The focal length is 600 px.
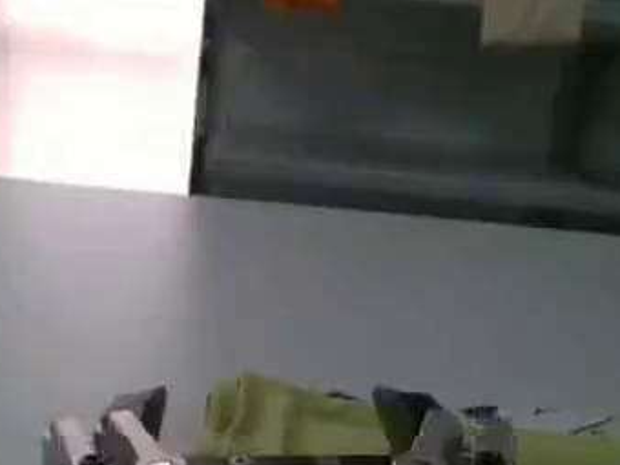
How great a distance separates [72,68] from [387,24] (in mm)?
858

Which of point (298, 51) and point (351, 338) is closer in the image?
point (351, 338)

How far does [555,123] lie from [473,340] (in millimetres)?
1387

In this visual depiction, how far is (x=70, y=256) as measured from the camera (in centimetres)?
43.0

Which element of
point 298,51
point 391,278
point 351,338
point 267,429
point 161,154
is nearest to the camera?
point 267,429

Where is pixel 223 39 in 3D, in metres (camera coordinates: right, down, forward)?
(-0.212, -0.465, 1.450)

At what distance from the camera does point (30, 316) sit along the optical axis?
1.111 ft

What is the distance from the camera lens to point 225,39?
1.451 meters

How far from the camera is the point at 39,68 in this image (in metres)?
1.622

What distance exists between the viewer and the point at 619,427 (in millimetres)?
329

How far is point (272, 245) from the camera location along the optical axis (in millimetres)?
524

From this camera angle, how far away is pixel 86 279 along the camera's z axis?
397 millimetres

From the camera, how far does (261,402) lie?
0.284m

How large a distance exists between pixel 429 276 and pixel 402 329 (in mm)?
114

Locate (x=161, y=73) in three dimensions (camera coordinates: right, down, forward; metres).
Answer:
(-0.417, -0.443, 1.655)

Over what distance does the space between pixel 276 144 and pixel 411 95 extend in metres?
0.437

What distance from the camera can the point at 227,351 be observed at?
1.109 ft

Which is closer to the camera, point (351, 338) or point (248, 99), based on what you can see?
point (351, 338)

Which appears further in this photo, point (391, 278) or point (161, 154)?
point (161, 154)

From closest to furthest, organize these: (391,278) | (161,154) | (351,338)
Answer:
1. (351,338)
2. (391,278)
3. (161,154)

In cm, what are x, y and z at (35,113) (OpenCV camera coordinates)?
(-78.9, -34.2, 165.6)

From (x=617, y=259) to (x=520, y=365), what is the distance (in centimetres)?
31.7

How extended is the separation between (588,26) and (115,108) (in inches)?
45.91
